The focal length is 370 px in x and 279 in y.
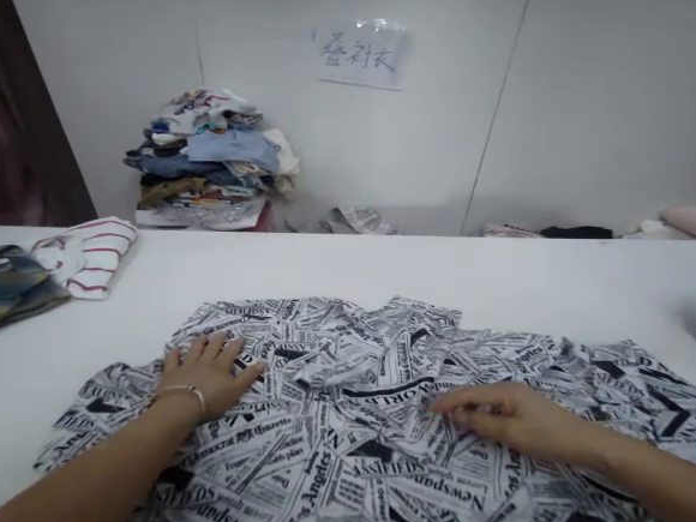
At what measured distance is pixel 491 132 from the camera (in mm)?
1391

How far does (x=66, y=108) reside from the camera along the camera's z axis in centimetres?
129.7

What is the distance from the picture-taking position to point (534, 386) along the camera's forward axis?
0.457m

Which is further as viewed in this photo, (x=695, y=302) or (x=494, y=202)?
(x=494, y=202)

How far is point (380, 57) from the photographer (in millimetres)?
1222

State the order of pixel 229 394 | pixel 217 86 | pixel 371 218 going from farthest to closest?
pixel 371 218 > pixel 217 86 > pixel 229 394

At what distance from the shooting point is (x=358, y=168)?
4.807ft

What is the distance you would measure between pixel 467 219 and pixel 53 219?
6.196 ft

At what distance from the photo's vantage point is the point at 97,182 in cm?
148.4

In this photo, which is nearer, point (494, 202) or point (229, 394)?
point (229, 394)

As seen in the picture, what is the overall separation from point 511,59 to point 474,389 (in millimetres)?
1430

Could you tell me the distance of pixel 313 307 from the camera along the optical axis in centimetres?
60.3

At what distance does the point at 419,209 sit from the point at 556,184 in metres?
0.598

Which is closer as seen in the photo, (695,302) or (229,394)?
(229,394)

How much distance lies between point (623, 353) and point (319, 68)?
51.98 inches

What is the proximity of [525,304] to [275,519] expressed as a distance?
21.62 inches

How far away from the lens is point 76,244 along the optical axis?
0.724m

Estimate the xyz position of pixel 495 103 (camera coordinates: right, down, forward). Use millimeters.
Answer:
(526, -744, 1322)

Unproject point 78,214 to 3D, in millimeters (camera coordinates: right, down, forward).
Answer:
(-1169, -271, 1618)

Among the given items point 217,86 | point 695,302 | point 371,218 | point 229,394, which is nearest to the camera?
point 229,394

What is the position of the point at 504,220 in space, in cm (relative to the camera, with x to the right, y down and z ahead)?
(70.3, -24.4, 166.6)

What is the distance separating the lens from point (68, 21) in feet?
3.646

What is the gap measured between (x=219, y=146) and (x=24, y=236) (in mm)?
573
